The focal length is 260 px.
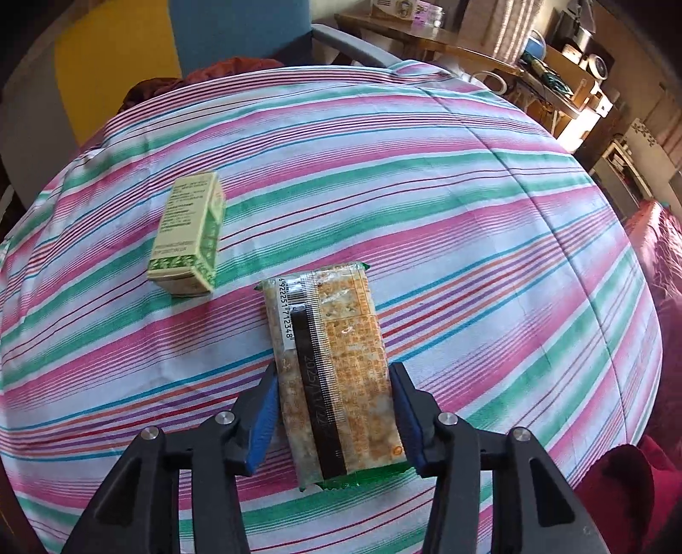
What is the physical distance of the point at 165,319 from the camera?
0.13 metres

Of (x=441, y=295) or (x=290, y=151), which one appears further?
(x=290, y=151)

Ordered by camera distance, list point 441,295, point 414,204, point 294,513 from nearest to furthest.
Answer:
point 294,513 → point 441,295 → point 414,204

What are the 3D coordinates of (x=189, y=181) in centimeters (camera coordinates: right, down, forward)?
(-9.0, -7.2, 13.3)

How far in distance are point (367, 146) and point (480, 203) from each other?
0.341 ft

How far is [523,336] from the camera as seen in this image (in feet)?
0.45

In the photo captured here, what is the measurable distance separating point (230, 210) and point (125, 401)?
0.14 metres

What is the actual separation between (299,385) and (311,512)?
71 millimetres

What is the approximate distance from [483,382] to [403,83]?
0.40 metres

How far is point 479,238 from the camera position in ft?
0.54

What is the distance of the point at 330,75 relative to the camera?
246 mm

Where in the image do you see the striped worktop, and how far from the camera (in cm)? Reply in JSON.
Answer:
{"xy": [426, 205], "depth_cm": 17.2}

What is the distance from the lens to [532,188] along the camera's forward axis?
0.646ft

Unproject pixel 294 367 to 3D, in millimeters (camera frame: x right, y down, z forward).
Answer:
(-17, 29, 105)

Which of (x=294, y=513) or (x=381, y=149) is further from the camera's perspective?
(x=381, y=149)

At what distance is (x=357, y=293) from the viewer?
11.8 centimetres

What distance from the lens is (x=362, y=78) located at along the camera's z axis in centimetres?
26.2

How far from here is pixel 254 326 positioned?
134mm
